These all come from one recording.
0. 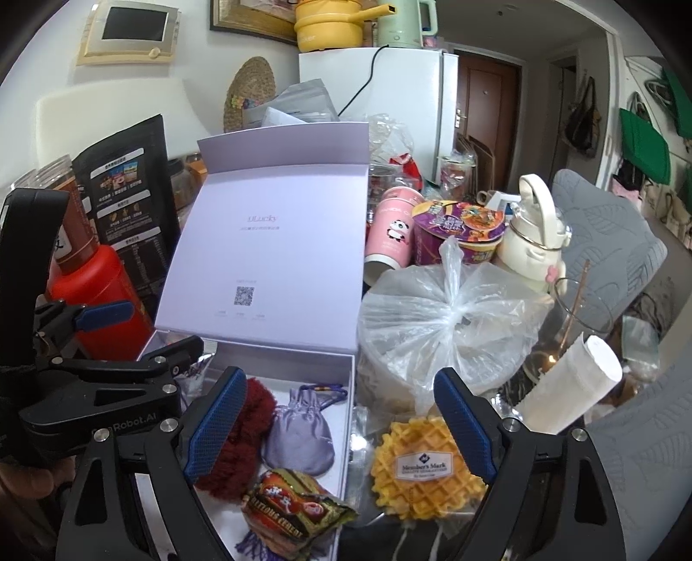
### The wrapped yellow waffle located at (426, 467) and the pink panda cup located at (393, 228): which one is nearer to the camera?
It's the wrapped yellow waffle.

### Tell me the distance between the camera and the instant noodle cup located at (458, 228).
Close to 30.5cm.

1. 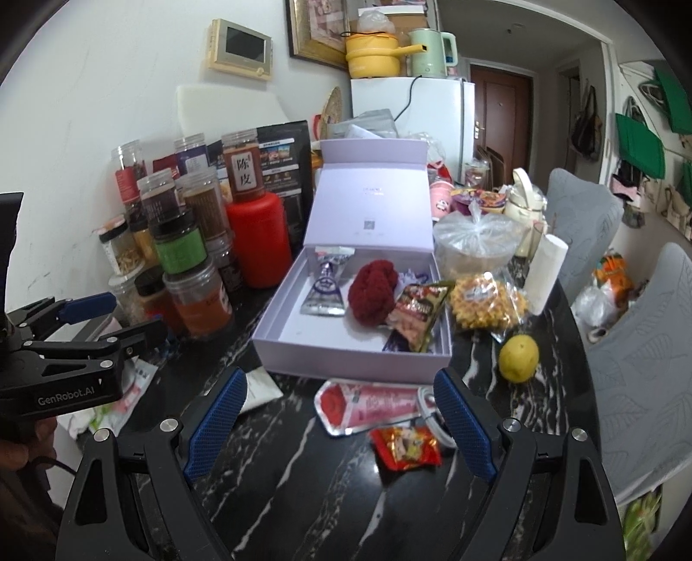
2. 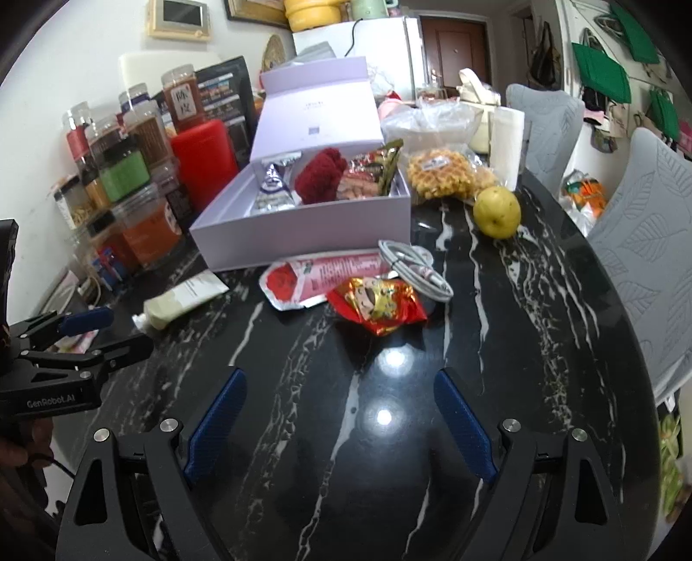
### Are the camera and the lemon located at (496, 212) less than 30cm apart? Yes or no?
yes

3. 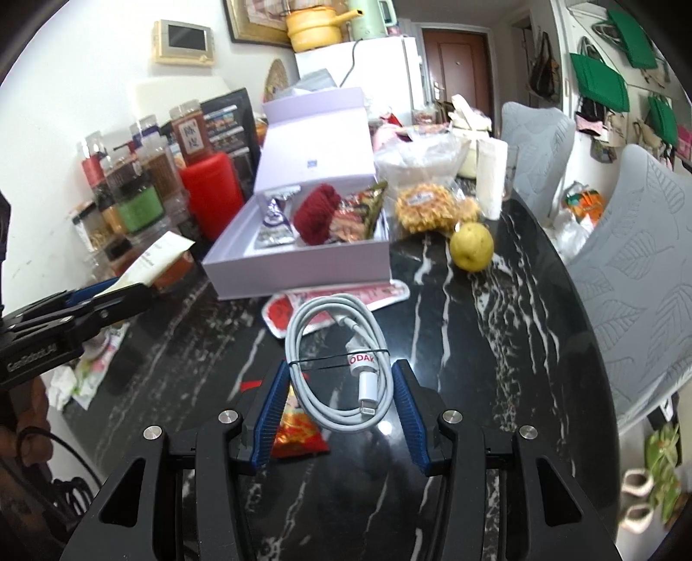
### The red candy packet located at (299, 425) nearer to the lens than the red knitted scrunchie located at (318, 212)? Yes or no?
yes

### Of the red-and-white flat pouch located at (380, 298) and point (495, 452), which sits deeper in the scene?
The red-and-white flat pouch located at (380, 298) is more distant.

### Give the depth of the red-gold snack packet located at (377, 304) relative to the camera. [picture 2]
That's 17.4cm.

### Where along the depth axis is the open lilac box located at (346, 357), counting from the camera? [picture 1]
27.6cm, roughly.

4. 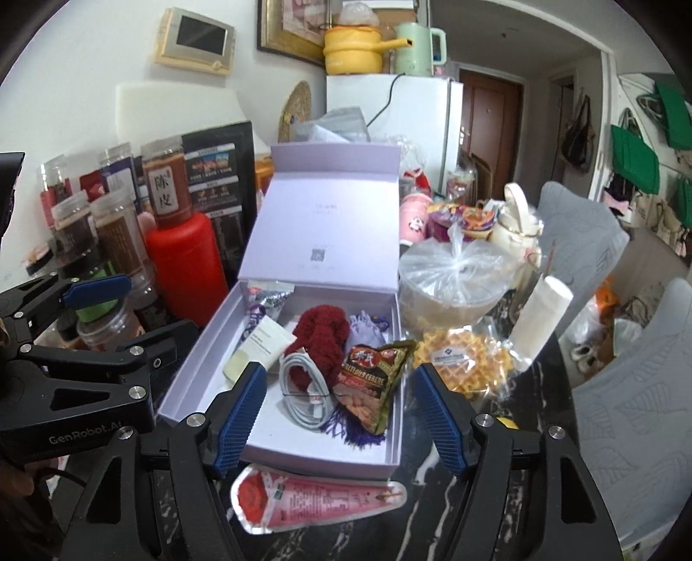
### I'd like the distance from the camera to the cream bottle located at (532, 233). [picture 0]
It's about 25.2cm away.

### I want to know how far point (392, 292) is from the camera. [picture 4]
It's about 33.9cm away.

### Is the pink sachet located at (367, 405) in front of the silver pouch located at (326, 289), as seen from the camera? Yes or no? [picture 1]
yes

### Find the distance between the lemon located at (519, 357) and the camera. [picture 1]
I'd say 24.8cm.

